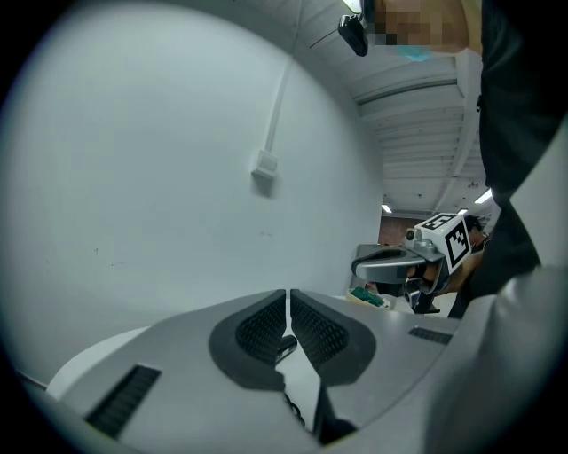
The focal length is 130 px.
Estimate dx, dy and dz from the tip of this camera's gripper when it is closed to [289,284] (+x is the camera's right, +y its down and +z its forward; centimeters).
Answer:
(1.3, 26.0, 56.7)

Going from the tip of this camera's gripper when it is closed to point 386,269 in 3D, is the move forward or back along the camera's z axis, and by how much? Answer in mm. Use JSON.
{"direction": "forward", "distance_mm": 39}

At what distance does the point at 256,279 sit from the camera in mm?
544

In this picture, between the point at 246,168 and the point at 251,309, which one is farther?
the point at 246,168

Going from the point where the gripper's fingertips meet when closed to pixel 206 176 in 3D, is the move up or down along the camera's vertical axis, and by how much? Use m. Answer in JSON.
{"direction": "up", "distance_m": 0.212}

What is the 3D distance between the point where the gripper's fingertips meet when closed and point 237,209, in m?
0.42

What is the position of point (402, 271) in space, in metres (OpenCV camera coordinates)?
(0.155, 0.062, 0.140)

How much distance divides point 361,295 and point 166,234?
2.698 ft

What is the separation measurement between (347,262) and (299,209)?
0.79m

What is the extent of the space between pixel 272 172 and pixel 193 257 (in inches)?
16.41

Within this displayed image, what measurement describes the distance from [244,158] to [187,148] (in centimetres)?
20.1

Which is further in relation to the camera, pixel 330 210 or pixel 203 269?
pixel 330 210

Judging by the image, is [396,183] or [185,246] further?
[396,183]

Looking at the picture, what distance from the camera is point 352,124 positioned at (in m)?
1.02

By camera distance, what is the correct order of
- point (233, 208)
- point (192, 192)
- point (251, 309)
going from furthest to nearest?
point (233, 208)
point (192, 192)
point (251, 309)

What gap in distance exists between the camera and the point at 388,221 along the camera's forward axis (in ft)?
17.07

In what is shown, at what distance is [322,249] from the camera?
83.5 centimetres

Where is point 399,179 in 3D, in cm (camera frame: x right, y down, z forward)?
(267.2, -107.8, 249.9)

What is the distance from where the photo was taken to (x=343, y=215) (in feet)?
3.18

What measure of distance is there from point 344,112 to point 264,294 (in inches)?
57.05

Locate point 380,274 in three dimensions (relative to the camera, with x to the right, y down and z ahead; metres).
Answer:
(0.126, 0.066, 0.152)

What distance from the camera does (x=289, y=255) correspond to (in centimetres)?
65.7

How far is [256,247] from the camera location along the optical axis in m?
0.54

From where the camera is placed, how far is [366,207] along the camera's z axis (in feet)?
4.33

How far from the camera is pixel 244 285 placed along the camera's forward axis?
0.51m

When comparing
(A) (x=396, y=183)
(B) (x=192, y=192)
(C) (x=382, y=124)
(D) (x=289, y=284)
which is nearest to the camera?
(B) (x=192, y=192)

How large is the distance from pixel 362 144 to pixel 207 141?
1.47 meters
